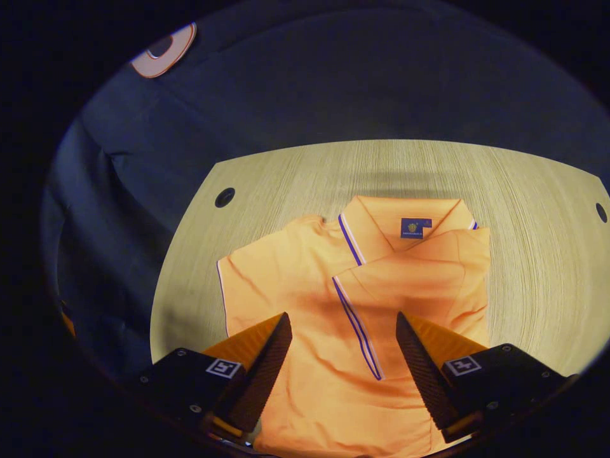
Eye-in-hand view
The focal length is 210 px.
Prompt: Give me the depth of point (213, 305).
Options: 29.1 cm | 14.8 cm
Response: 29.1 cm

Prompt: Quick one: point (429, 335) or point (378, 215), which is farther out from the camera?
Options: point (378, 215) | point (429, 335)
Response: point (378, 215)

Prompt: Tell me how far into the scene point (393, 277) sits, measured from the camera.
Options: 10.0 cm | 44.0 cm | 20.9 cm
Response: 20.9 cm

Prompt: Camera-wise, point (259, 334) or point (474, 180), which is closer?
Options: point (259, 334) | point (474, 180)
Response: point (259, 334)

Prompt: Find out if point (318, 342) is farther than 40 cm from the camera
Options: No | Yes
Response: No

